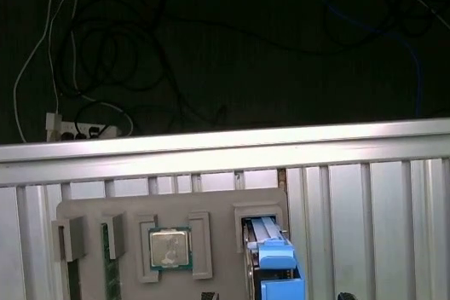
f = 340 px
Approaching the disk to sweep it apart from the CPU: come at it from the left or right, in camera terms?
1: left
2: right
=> 1: left
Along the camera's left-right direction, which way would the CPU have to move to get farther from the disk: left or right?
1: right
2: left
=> 2: left
